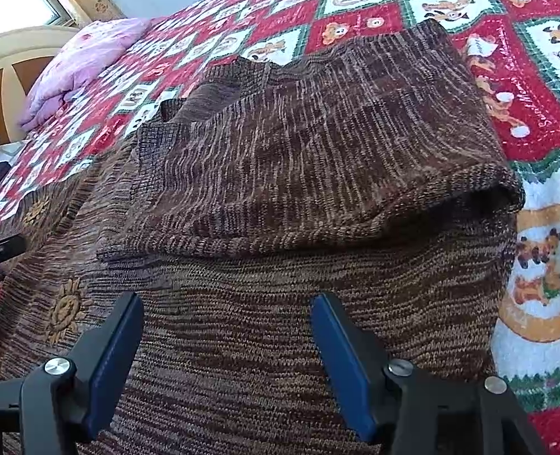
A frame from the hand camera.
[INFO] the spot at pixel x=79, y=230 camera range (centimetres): 26.5
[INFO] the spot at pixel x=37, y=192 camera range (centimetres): 39.8
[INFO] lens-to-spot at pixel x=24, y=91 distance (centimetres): 110.1
